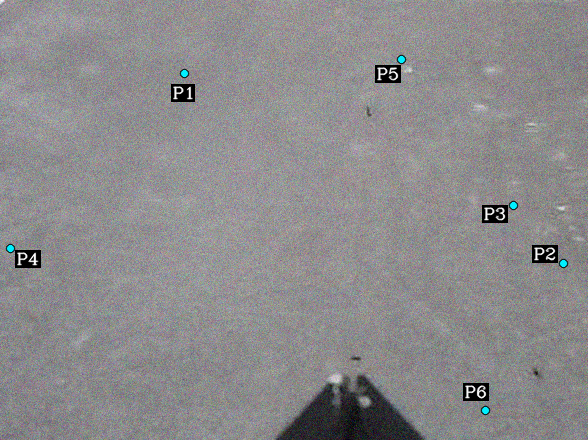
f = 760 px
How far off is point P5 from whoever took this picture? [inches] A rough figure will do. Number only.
24
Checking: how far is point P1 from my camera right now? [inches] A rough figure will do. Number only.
23
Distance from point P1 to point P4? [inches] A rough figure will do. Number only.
9
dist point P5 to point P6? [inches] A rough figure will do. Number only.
15
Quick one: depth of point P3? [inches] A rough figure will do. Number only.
16
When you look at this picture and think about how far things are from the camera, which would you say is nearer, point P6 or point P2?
point P6
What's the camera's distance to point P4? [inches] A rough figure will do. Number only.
15
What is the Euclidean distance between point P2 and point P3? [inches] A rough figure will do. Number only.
2
